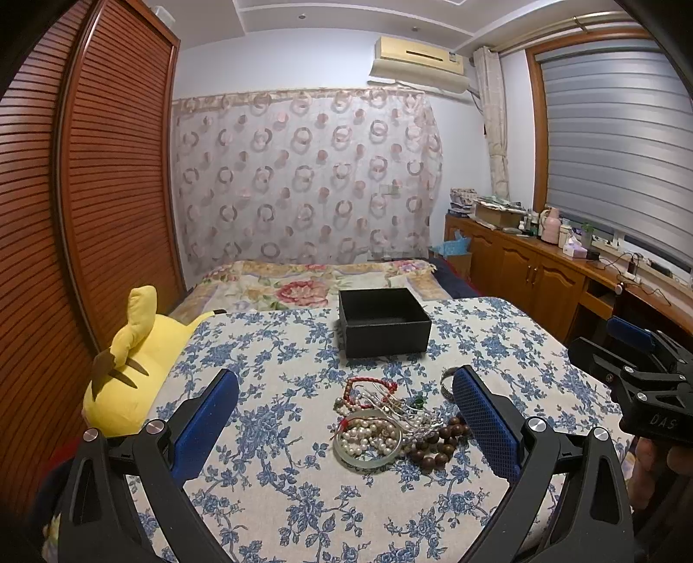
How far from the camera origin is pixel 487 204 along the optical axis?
5.443 ft

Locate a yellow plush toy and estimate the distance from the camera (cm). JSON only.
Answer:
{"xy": [138, 359], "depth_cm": 46.7}

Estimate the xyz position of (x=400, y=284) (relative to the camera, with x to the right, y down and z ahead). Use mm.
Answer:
(280, -53, 1352)

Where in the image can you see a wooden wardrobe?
(86, 195)

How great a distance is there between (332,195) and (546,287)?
1.72m

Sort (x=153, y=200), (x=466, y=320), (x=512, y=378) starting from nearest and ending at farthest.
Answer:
1. (x=512, y=378)
2. (x=466, y=320)
3. (x=153, y=200)

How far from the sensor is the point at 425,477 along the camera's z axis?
206 mm

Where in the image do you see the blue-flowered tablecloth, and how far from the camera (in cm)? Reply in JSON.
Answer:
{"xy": [277, 355], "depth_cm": 39.2}

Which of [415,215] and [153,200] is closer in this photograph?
[153,200]

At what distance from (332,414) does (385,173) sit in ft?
7.02

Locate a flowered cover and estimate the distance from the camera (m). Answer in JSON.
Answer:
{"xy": [303, 281], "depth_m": 1.383}

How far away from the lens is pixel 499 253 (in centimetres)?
163.1

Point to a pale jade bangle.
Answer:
(342, 452)

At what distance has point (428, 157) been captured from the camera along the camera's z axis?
202.8 centimetres

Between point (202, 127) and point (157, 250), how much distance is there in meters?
1.38

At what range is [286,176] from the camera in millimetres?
1955

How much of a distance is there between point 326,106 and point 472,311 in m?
2.04

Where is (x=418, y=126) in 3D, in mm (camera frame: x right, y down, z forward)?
(623, -1452, 1908)

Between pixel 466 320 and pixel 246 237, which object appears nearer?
pixel 466 320

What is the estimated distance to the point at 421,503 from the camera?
17.9 centimetres

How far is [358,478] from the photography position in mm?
209

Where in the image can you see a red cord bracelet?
(368, 382)

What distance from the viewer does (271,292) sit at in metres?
1.25
